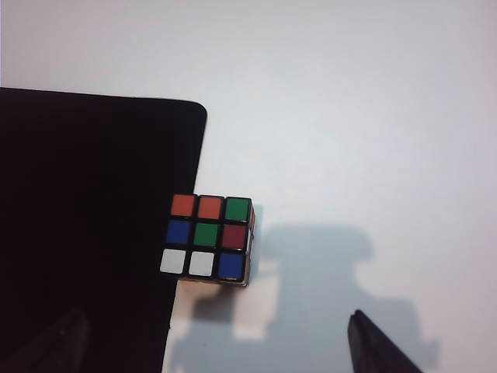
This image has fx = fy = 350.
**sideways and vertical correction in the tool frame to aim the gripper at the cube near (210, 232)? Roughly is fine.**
To line the gripper up with the cube near (210, 232) in its own frame, it should move 2 cm to the left and 7 cm down.

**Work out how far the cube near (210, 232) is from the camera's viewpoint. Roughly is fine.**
The distance from the camera to the cube near (210, 232) is 24 cm.

